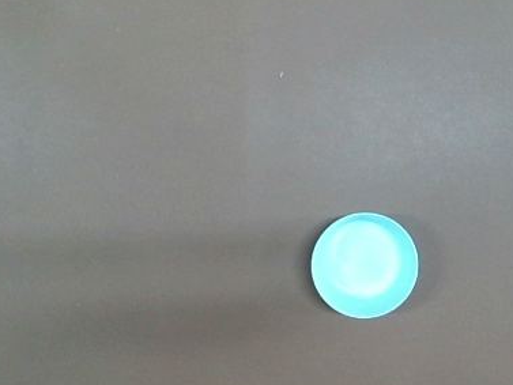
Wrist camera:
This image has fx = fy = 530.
1. Pushing the blue bowl at (x=365, y=265) from its right side in the image, would it travel toward the edge or the middle of the photo?
the middle
2. Suppose the robot wants the blue bowl at (x=365, y=265) to leave its view as fast as possible. Should it rotate the camera right or left?
left
